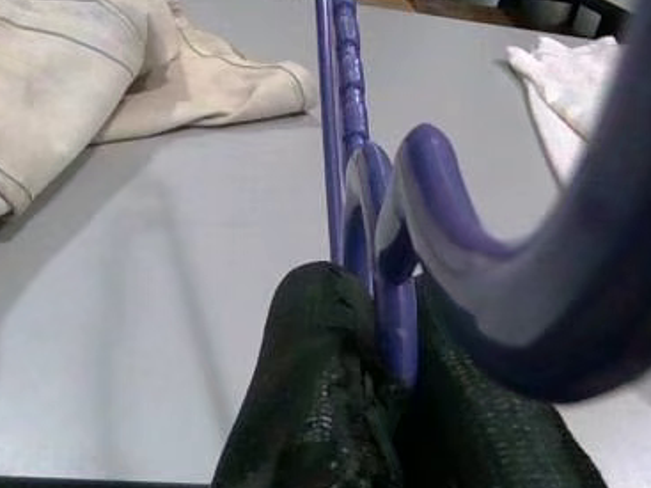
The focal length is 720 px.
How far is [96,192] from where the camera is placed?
0.350 metres

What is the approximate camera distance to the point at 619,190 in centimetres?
6.5

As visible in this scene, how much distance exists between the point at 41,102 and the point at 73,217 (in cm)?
5.5

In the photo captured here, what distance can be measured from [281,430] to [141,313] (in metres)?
0.228

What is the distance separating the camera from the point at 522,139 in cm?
51.8

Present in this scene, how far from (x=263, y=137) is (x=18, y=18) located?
154 mm

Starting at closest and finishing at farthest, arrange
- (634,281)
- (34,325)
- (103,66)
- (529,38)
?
(634,281), (34,325), (103,66), (529,38)

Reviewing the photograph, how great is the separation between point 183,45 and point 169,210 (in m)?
0.176

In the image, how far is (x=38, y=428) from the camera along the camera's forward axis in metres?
0.225

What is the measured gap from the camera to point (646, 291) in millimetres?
64

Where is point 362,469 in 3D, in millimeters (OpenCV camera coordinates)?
(3, 19, 61)

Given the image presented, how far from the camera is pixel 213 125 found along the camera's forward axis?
1.450ft

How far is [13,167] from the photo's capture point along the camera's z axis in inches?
11.48

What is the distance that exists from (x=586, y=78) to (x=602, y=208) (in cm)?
61.9

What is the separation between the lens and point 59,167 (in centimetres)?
32.5

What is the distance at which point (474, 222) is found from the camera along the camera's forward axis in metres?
0.073

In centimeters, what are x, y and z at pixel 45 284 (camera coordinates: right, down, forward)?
(-11.1, 1.6, 28.3)

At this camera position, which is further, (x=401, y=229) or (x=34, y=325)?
(x=34, y=325)

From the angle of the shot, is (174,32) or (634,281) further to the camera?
(174,32)

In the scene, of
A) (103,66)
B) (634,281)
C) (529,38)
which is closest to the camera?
(634,281)

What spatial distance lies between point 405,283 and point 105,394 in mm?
187

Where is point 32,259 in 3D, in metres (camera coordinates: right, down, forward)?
(-0.121, 0.007, 0.296)

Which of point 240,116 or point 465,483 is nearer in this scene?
point 465,483
